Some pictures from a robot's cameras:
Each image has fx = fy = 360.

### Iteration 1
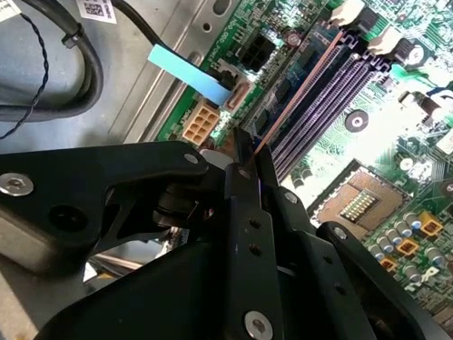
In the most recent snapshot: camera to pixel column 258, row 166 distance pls about 137 millimetres

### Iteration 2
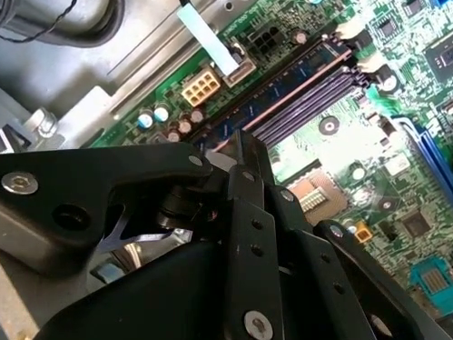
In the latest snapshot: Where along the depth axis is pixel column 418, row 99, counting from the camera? about 201 millimetres
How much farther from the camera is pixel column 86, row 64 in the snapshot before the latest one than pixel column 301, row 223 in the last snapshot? 57 millimetres
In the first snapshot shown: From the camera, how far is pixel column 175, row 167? about 102 millimetres
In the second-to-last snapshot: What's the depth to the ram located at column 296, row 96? about 160 millimetres
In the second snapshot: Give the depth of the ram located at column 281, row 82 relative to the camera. about 174 millimetres
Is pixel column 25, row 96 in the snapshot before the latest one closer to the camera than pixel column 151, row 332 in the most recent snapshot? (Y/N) N
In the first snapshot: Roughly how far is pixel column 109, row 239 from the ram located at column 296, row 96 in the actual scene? about 103 millimetres
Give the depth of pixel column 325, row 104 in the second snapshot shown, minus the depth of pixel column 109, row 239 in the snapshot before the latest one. 97 millimetres
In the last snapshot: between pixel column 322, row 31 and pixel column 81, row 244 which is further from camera pixel column 322, row 31
